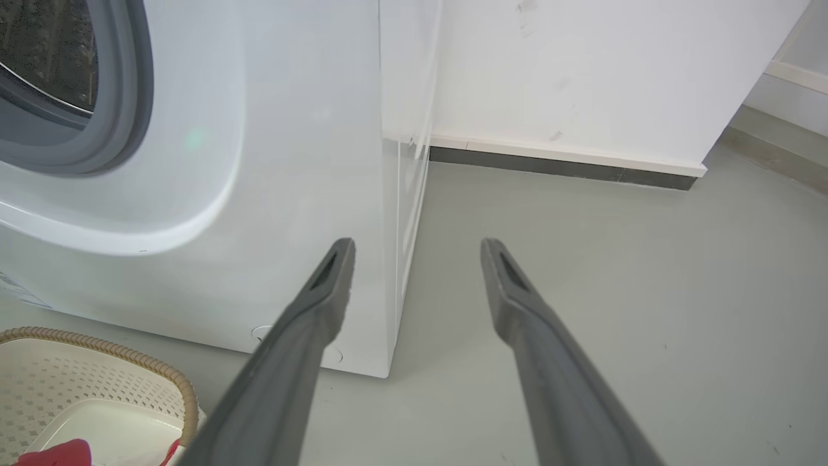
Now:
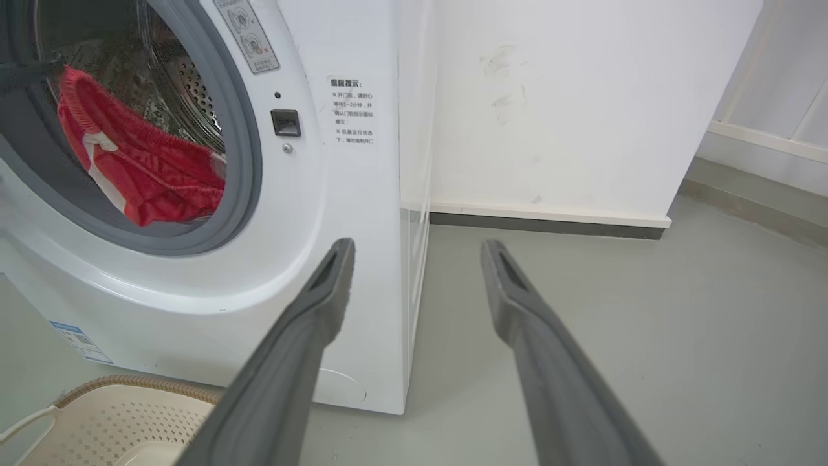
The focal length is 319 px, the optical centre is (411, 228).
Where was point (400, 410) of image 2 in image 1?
[383, 373]
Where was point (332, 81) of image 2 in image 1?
out of view
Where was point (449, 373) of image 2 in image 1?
[443, 331]
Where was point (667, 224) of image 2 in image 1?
[701, 172]
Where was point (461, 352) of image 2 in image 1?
[458, 307]
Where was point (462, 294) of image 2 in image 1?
[462, 241]
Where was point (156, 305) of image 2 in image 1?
[64, 242]
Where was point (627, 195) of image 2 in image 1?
[664, 136]
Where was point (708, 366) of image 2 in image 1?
[737, 336]
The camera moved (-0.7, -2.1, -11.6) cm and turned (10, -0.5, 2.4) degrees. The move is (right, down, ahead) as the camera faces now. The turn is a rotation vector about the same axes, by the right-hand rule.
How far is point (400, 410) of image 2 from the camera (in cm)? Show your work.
Same point in image 1: (383, 373)
Lens distortion: small
Corrected for the turn = (383, 373) rotated by (-10, 0.5, -2.4) degrees = (391, 448)
Parallax in y = 448 - 410 = 38 px
Pixels from centre = 448 - 228 = 220 px
Depth = (focal length * move down - pixels from centre * move ahead) / parallax = (319 * (-2.1) - 220 * (-11.6)) / 38 = (-669.9 - (-2552)) / 38 = 1882.1 / 38 = 49.5 cm
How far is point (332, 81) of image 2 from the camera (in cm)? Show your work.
Same point in image 1: out of view, so can't triangulate
Depth: about 22.8 cm
